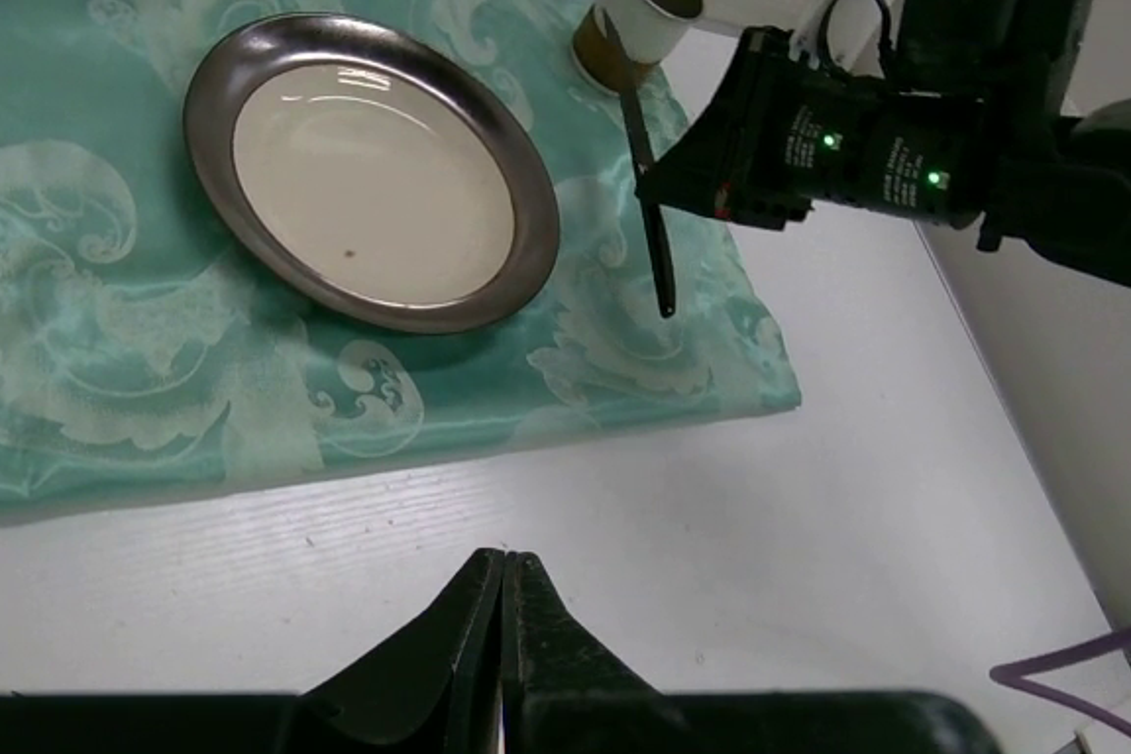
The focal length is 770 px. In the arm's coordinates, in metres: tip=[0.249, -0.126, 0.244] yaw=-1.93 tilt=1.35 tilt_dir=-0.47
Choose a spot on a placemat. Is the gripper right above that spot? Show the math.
Placemat: pixel (97, 350)
Going straight down, the gripper lands at: (282, 717)
Offset right in the image ≈ -0.106 m
Offset up in the image ≈ 0.156 m
Image right, in the arm's axes = (cos(yaw), sin(yaw)) = (cos(-1.93), sin(-1.93)) = (-0.352, -0.936)
Image up, in the arm's axes = (-sin(yaw), cos(yaw)) = (0.936, -0.352)
Move = offset right · image right + offset up · image up = -0.106 · (-0.352, -0.936) + 0.156 · (0.936, -0.352) = (0.183, 0.044) m
New position = tip + move = (0.249, -0.126) + (0.183, 0.044) = (0.432, -0.082) m
Distance to move = √(0.183² + 0.044²) = 0.188 m
Lined up (within 0.02 m)? 0.188 ≥ 0.02, so no
